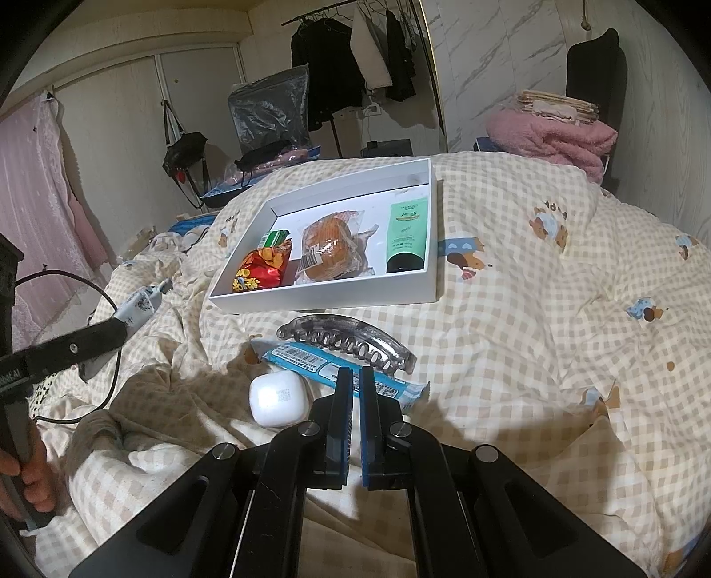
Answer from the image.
What's the distance between the white earbud case at column 279, row 398 and the checked quilt at column 533, row 311?
22.0cm
In this picture, how far from the camera is the white earbud case at column 279, row 398?
19.5cm
The blue wrapped bar at column 311, row 363 is less than 30cm from camera, true? Return a boolean.
true
Can you tell if the checked quilt at column 533, row 311 is more than 11cm away from the camera? Return a boolean.
true
How far into the scene is the spot at column 159, row 226, counting from the camera?
131.5cm
What is the distance between the camera and the spot at column 413, row 403?
17.1cm
Depth estimate for the spot at column 138, row 391, please.
17.6cm
For my depth test, please say which of the spot at column 559, row 479 and the spot at column 469, row 106 is the farther object.
the spot at column 469, row 106
